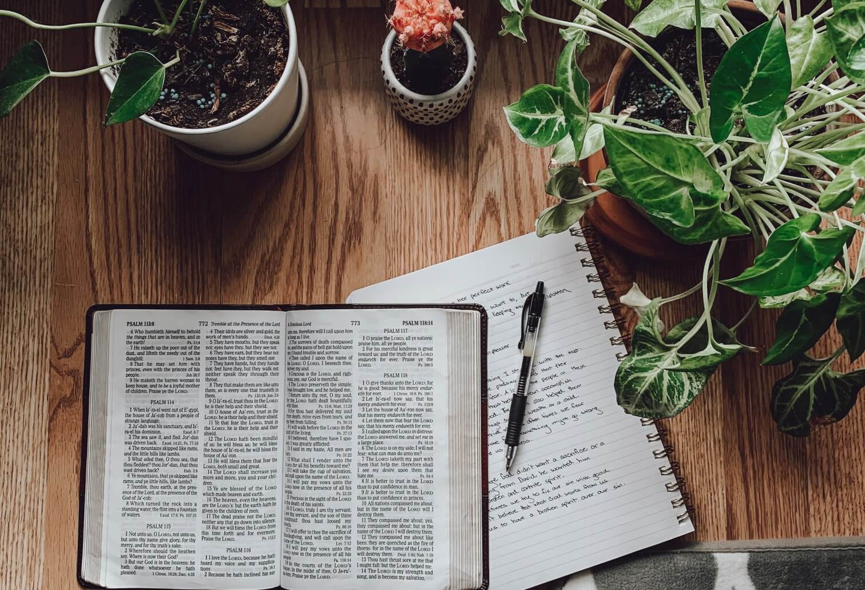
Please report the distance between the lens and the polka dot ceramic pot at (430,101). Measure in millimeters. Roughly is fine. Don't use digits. Seven hundred seventy-one millimetres.
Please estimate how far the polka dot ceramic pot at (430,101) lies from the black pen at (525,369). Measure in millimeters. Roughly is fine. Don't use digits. Two hundred fifteen millimetres.
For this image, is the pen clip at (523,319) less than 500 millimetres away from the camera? No.
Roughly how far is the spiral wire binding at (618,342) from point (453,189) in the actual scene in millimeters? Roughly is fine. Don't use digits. One hundred seventy-six millimetres.
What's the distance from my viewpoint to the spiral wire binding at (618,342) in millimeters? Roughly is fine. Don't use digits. Eight hundred five millimetres.
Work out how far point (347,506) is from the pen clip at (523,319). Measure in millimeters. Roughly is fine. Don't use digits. One hundred ninety-six millimetres.
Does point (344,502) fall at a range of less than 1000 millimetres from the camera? Yes.
